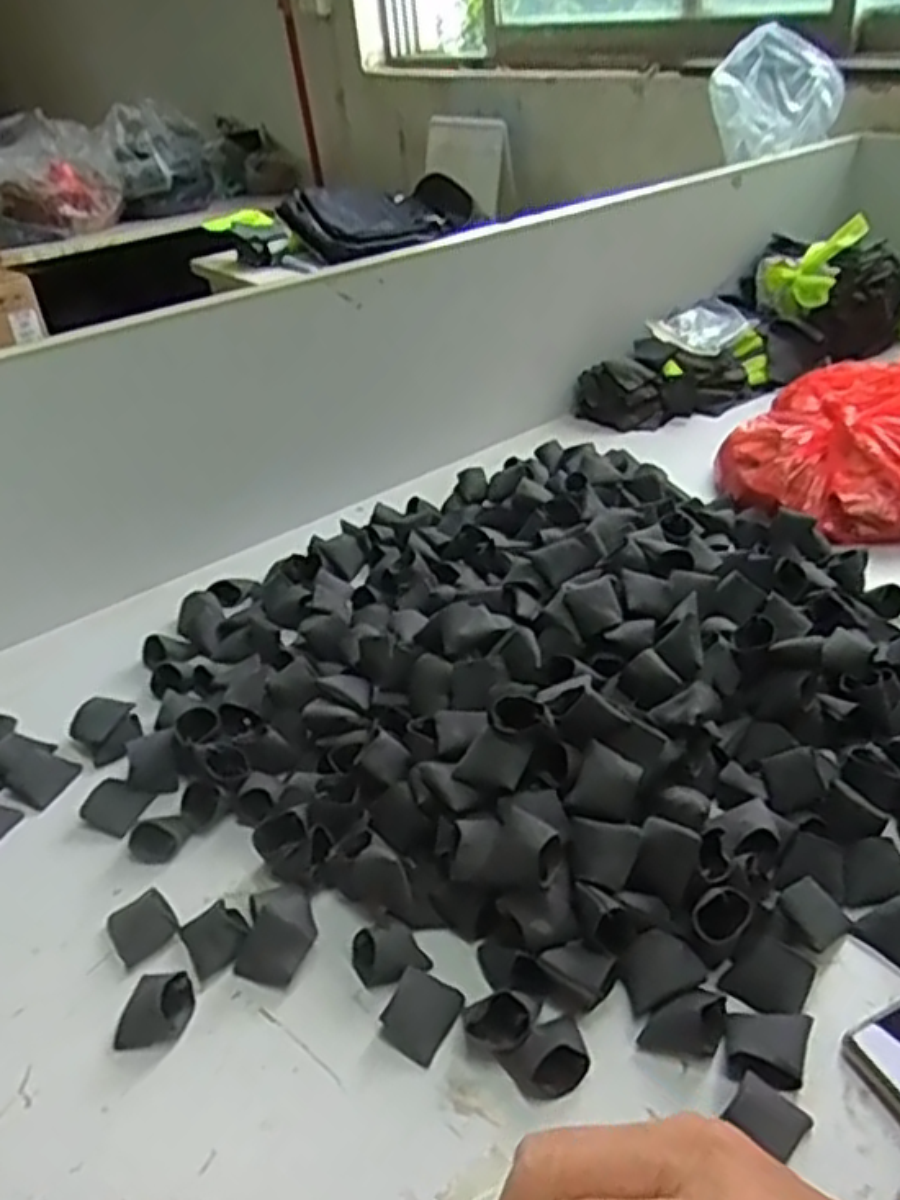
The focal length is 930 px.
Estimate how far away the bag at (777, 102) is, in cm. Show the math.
Endpoints: (774, 21), (774, 155)
True size ~ 17.8 cm
Size in pixels = 155 - 21 = 134 px
Depth = focal length * true size / size in pixels = 930 * 17.8 / 134 = 123.5 cm
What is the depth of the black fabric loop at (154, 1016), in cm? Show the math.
Endpoints: (122, 1011), (194, 1011)
True size ~ 4.0 cm
Size in pixels = 194 - 122 = 72 px
Depth = focal length * true size / size in pixels = 930 * 4.0 / 72 = 51.7 cm
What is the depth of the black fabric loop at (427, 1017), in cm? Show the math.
Endpoints: (440, 980), (398, 1052)
True size ~ 4.5 cm
Size in pixels = sqrt((440 - 398)**2 + (1052 - 980)**2) = 83 px
Depth = focal length * true size / size in pixels = 930 * 4.5 / 83 = 50.4 cm
